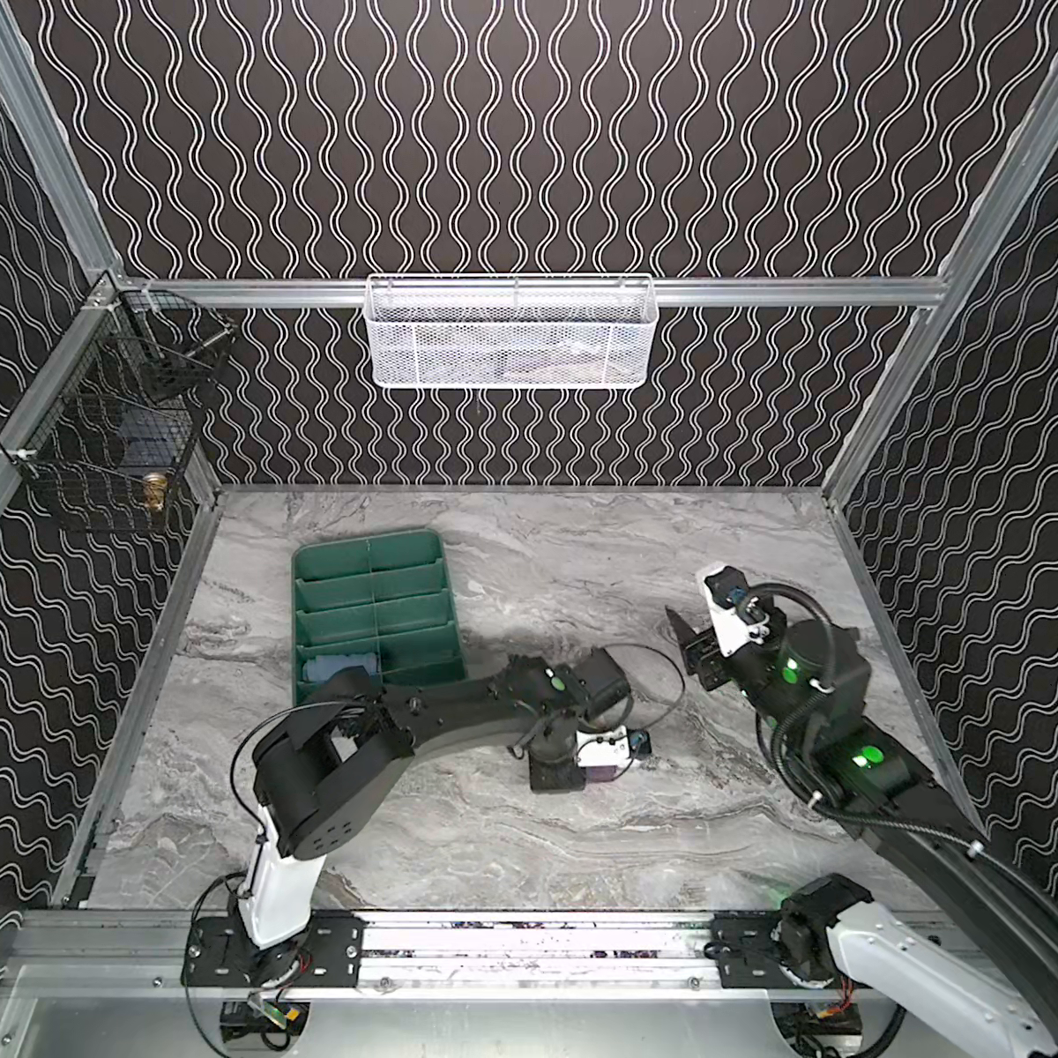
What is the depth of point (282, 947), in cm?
64.6
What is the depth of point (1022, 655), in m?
0.81
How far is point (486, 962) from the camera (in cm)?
76.0
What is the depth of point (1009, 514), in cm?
84.1
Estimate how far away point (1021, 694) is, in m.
0.82
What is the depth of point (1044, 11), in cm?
71.9
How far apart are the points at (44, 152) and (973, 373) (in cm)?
123.6
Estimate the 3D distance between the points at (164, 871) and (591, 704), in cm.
57.5
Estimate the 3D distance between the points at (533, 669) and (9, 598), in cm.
60.2
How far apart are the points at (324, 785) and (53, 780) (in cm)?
55.8
